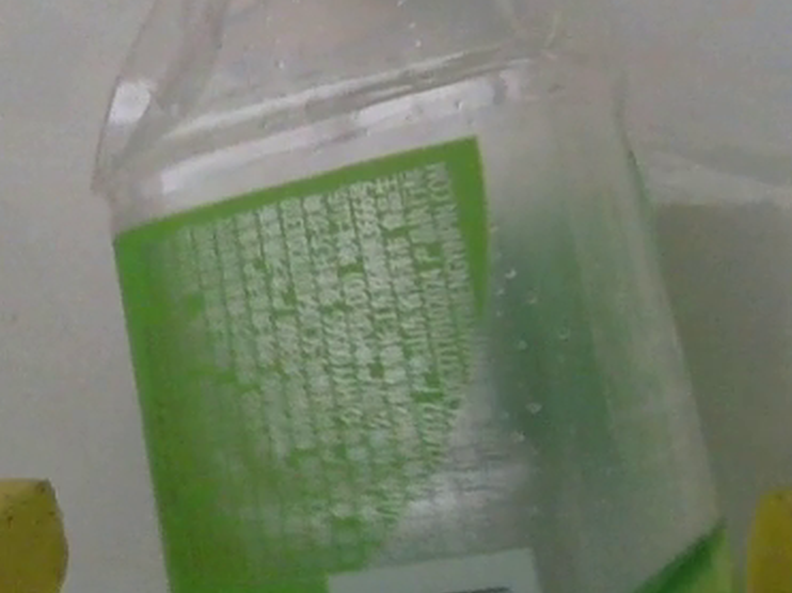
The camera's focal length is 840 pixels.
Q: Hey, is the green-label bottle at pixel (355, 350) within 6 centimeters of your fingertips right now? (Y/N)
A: Y
